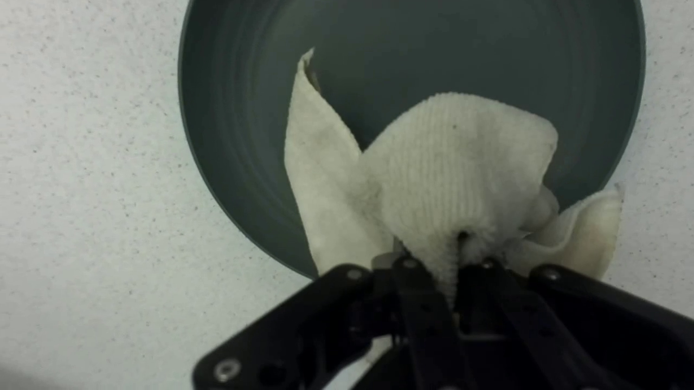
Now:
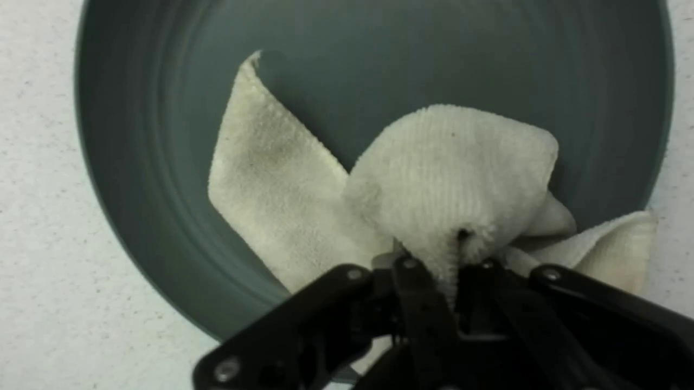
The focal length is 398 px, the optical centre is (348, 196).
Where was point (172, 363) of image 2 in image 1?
[193, 271]
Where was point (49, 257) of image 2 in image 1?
[81, 188]
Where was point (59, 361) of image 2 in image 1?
[97, 275]
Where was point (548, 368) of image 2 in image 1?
on the gripper
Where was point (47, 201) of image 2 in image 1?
[76, 141]
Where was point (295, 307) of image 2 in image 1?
on the gripper
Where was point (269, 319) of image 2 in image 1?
on the gripper
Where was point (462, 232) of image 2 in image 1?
moved
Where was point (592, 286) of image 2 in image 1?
on the gripper
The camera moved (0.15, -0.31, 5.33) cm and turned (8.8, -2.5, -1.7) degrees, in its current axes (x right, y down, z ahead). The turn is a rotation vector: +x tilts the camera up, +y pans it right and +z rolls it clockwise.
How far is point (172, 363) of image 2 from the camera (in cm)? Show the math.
Same point in image 1: (193, 271)
Lens distortion: small
Corrected for the turn = (193, 271) rotated by (-8.8, 2.5, 1.7) degrees = (204, 330)
Parallax in y = 330 - 363 = -33 px
Pixels from centre = 330 - 196 = 134 px
Depth = (focal length · move down - pixels from centre · move ahead) / parallax = (398 · (-0.31) - 134 · 5.33) / (-33) = (-123.38 - 714.22) / (-33) = -837.6 / (-33) = 25.4 cm
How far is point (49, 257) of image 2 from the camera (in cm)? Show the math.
Same point in image 1: (81, 188)
Lens distortion: small
Corrected for the turn = (81, 188) rotated by (-8.8, 2.5, 1.7) degrees = (103, 241)
Parallax in x = 103 - 49 = 54 px
Pixels from centre = 103 - 348 = -245 px
Depth = (focal length · move right - pixels from centre · move ahead) / parallax = (398 · 0.15 - (-245) · 5.33) / 54 = (59.7 - (-1305.85)) / 54 = 1365.55 / 54 = 25.3 cm
